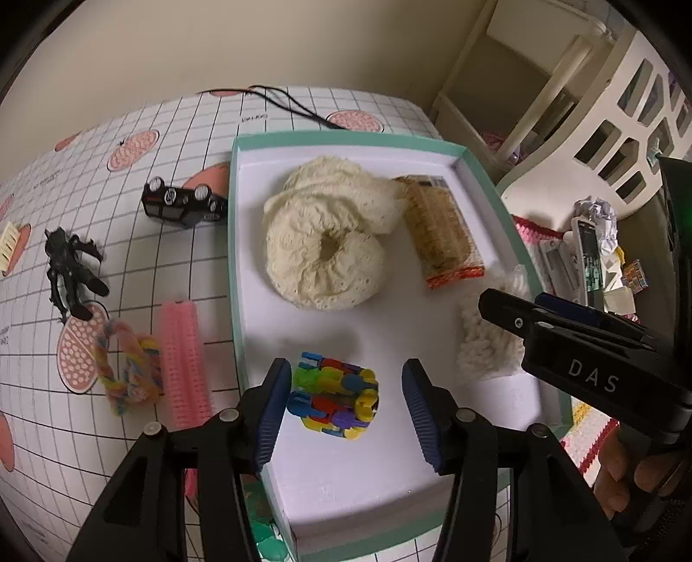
How far is it from the cream fabric scrunchie at (x=325, y=255) over to the wrapped snack bar at (x=441, y=234)?
a. 87 millimeters
b. 40 millimeters
a. 87 millimeters
How far is it from the surface at (x=411, y=348) over to the multicoloured block toy at (x=335, y=402)?
a. 34 millimeters
b. 74 millimeters
b. 74 millimeters
How far is it from the pink roller at (x=182, y=368) over to the surface at (x=231, y=126)?
a. 163 millimeters
b. 245 millimeters
b. 245 millimeters
How far is it from the surface at (x=246, y=472) over to the teal-rimmed tray at (x=346, y=138)?
a. 242 millimeters
b. 380 millimeters
a. 242 millimeters
How far is it from the surface at (x=169, y=130) over to the black toy car at (x=182, y=203)?
a. 247 millimeters
b. 109 millimeters
c. 164 millimeters
d. 373 millimeters
c. 164 millimeters
How far is it from the surface at (x=358, y=171) over to the surface at (x=301, y=261)?
a. 45 millimeters
b. 12 millimeters
c. 86 millimeters
d. 23 millimeters
c. 86 millimeters
